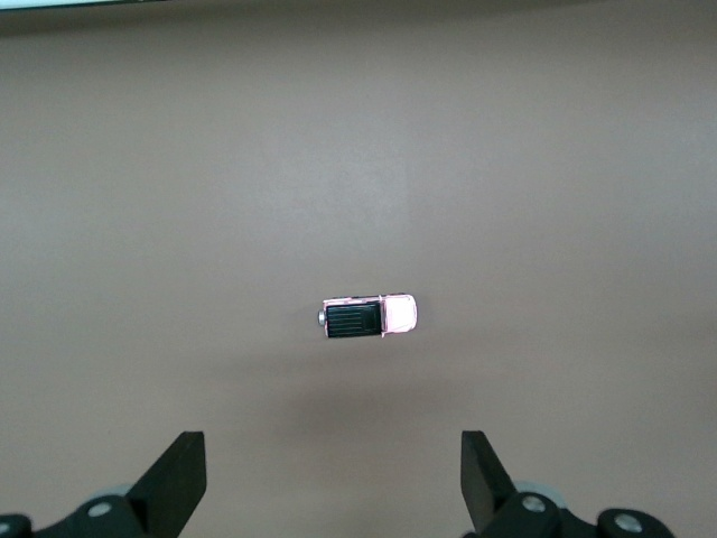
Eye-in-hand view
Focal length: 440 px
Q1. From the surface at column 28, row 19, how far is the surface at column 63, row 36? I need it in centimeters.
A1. About 4.8 centimeters.

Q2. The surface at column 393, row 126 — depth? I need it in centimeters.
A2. About 59.6 centimeters.

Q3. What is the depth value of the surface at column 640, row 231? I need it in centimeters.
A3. About 60.9 centimeters.

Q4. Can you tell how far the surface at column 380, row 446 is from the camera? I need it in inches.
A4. About 24.5 inches.

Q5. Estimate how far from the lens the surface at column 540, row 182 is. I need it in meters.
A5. About 0.603 meters.

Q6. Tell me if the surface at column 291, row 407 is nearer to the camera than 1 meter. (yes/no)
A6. Yes.

